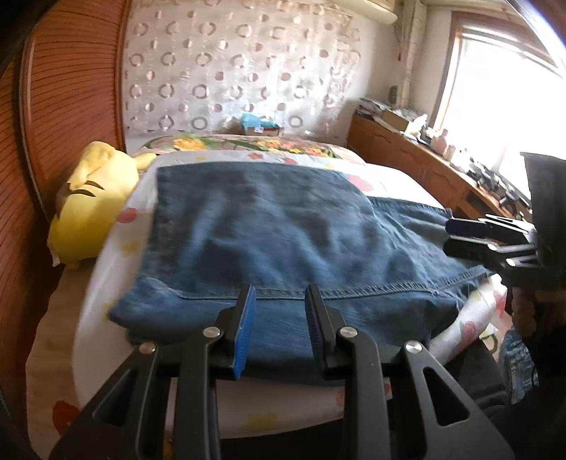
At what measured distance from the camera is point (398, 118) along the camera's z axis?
4.897ft

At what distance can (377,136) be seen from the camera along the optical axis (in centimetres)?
172.7

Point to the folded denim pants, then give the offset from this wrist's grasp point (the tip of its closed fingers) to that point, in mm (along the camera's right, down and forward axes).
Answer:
[269, 234], offset (-11, -36, 87)

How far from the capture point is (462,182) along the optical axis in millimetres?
994

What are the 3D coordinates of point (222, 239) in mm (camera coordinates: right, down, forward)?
(-54, 4, 197)

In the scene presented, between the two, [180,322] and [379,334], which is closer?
[180,322]

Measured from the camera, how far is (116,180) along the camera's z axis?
45.1 centimetres

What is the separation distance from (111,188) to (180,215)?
40.8 centimetres

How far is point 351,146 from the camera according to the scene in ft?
6.94

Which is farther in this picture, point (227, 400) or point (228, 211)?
point (228, 211)

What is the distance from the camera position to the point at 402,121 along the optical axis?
4.780 feet

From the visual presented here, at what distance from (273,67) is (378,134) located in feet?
3.72

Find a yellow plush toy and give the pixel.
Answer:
[88, 205]

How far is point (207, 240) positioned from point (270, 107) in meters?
2.00

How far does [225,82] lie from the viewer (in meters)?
1.52

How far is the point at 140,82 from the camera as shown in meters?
1.24

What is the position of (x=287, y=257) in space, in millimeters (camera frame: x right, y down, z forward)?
(6, 21, 202)

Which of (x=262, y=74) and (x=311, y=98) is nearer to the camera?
(x=262, y=74)

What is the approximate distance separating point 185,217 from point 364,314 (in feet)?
0.63
